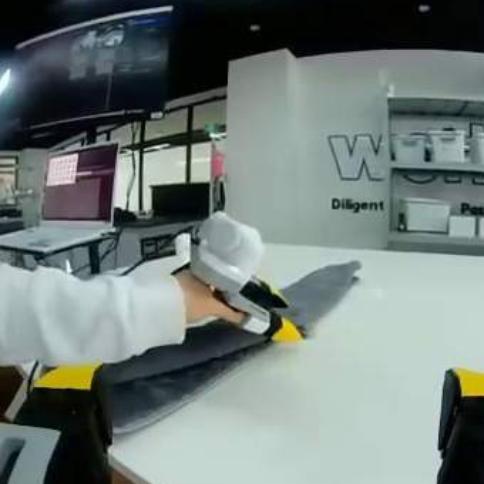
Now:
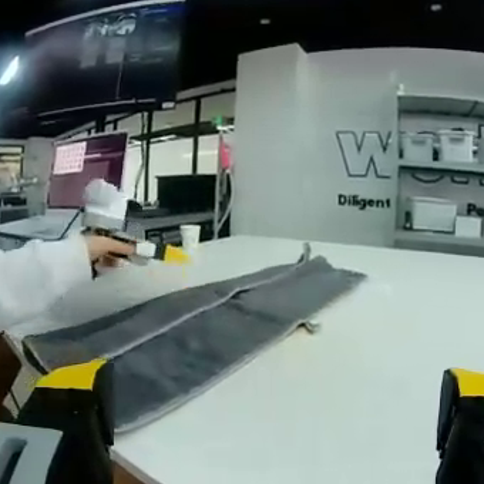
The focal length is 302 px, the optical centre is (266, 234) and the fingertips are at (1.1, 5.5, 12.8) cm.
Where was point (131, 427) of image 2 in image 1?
[130, 429]
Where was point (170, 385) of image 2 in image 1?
[168, 388]
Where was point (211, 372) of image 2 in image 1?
[208, 376]
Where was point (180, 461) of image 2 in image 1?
[177, 463]
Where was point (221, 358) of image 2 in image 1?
[217, 363]
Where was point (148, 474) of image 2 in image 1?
[146, 480]
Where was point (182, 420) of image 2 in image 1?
[181, 424]
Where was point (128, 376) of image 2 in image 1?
[127, 381]
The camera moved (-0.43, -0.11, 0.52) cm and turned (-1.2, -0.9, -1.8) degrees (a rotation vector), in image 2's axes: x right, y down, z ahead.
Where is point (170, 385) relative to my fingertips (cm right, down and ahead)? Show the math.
Same point in image 1: (168, 388)
Lens distortion: too large to triangulate
Estimated depth ≈ 28.2 cm
Right of the camera ≈ -10.3 cm
Down from the camera ≈ 16.1 cm
From the fingertips = (right, down, depth) − fingertips = (-10.3, 16.1, 28.2) − (1.1, 5.5, 12.8) = (-11.4, 10.6, 15.4) cm
Between the fingers? no
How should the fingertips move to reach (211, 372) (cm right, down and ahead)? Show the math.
Same point in image 1: (208, 376)
Lens distortion: too large to triangulate
Estimated depth ≈ 31.6 cm
Right of the camera ≈ -6.3 cm
Down from the camera ≈ 15.8 cm
From the fingertips = (right, down, depth) − fingertips = (-6.3, 15.8, 31.6) − (1.1, 5.5, 12.8) = (-7.4, 10.3, 18.8) cm
Between the fingers? no
